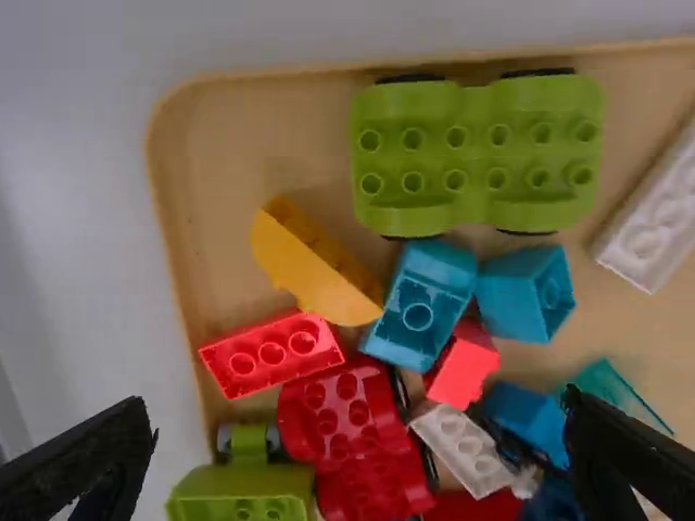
Query: the depth at point (258, 40)?
Result: 0.174 metres.
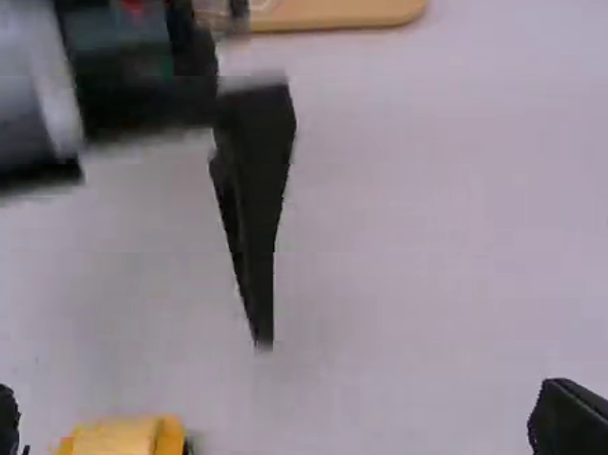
Query: the depth at point (228, 55)?
Result: 0.402 metres.
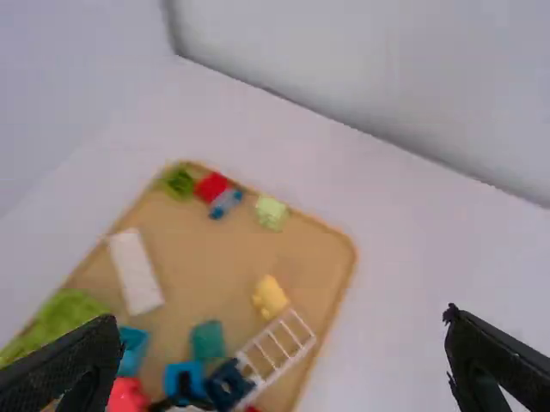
Query: the depth at point (388, 150)?
Result: 0.485 metres.
